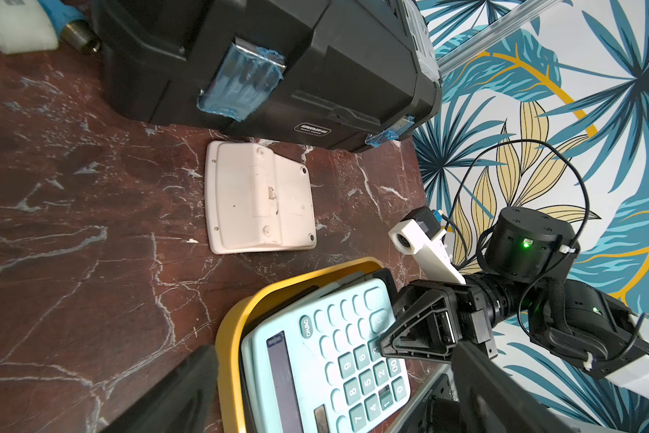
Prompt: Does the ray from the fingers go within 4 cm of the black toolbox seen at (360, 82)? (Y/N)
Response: N

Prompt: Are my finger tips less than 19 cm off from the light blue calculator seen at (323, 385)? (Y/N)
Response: Y

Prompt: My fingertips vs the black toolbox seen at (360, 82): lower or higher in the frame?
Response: Lower

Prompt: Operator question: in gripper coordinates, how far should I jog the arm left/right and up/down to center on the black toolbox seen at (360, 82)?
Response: Right: 2.8 cm, then up: 8.7 cm

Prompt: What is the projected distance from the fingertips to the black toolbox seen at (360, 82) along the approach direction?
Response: Roughly 22.5 cm

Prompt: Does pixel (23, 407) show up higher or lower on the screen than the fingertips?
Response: Lower

